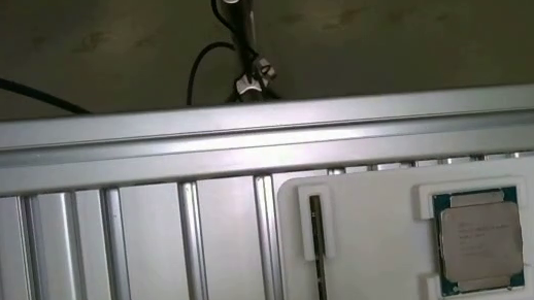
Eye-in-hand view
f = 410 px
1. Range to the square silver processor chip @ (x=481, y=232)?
about 8.0 inches
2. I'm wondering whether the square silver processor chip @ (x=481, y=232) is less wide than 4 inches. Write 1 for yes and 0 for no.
1
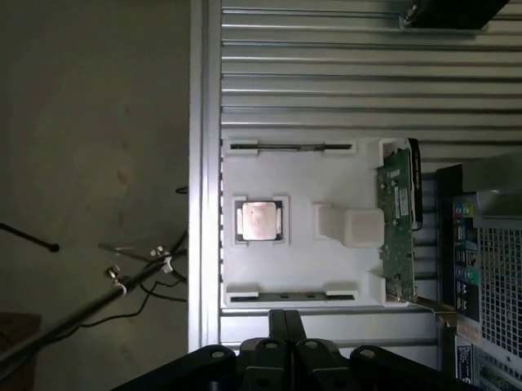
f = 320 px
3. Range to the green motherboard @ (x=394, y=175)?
about 12.9 inches
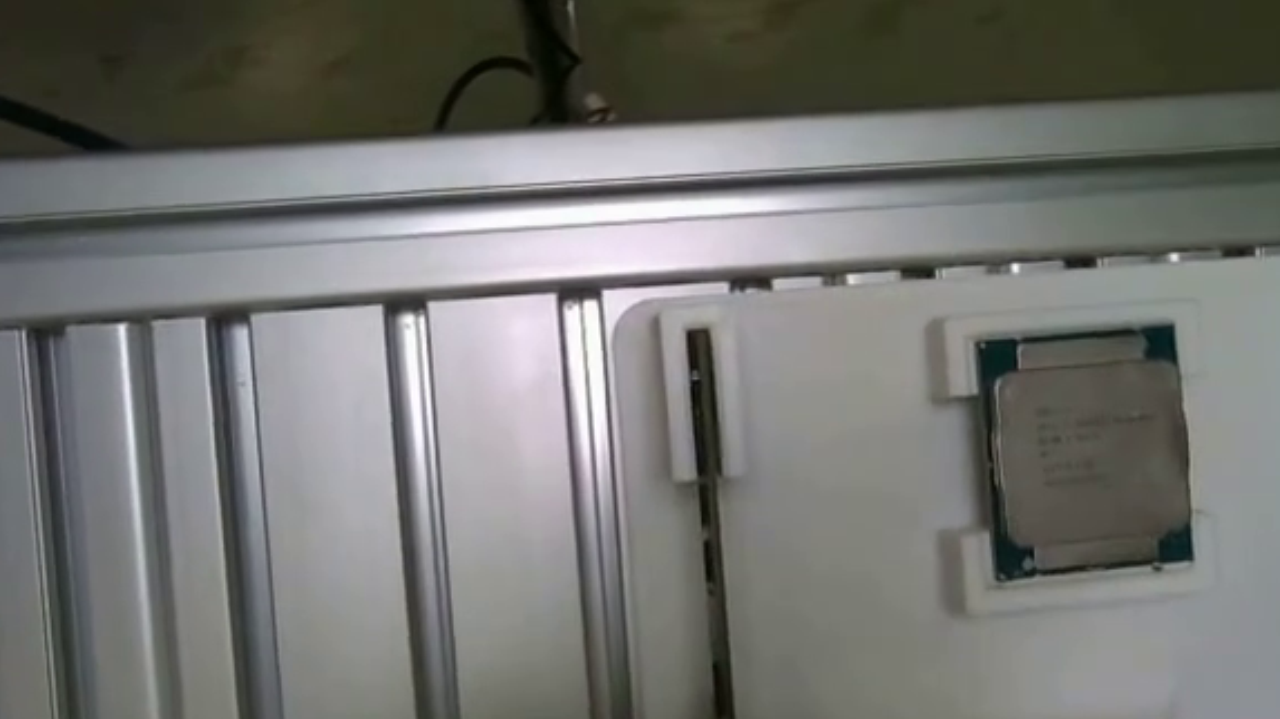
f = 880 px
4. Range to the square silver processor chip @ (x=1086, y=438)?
about 7.3 inches
